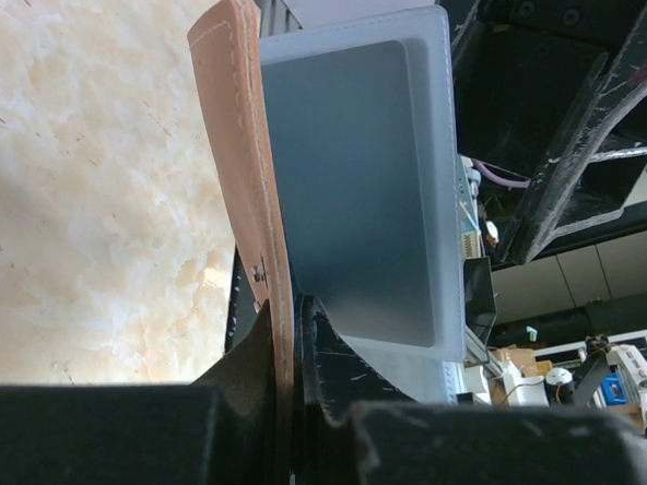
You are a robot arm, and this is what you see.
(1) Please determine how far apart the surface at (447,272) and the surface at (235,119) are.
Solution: about 7.6 cm
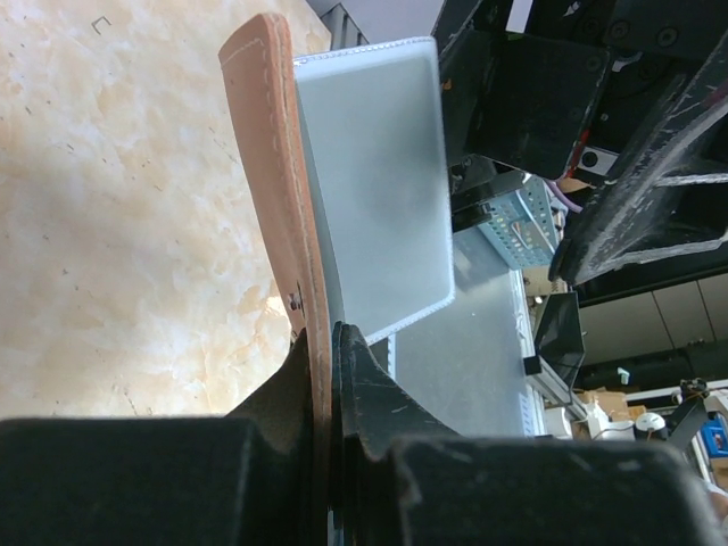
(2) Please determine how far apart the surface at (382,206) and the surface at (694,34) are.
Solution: about 10.9 cm
